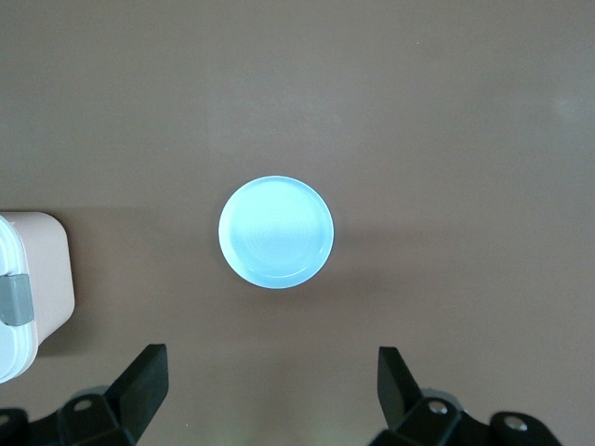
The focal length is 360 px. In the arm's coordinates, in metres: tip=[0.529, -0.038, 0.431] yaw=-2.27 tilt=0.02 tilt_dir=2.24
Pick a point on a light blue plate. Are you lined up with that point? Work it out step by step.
Light blue plate: at (275, 223)
Where the gripper would land: (291, 225)
Offset right in the image ≈ -0.027 m
Offset up in the image ≈ 0.005 m
Image right, in the arm's axes = (cos(yaw), sin(yaw)) = (cos(-2.27), sin(-2.27)) = (-0.644, -0.765)
Image up, in the arm's axes = (-sin(yaw), cos(yaw)) = (0.765, -0.644)
Move = offset right × image right + offset up × image up = -0.027 × (-0.644, -0.765) + 0.005 × (0.765, -0.644) = (0.021, 0.017) m
Goal = tip + move = (0.529, -0.038) + (0.021, 0.017) = (0.550, -0.021) m
Distance to move = √(0.021² + 0.017²) = 0.027 m
Lined up (within 0.02 m)? 0.027 ≥ 0.02, so no
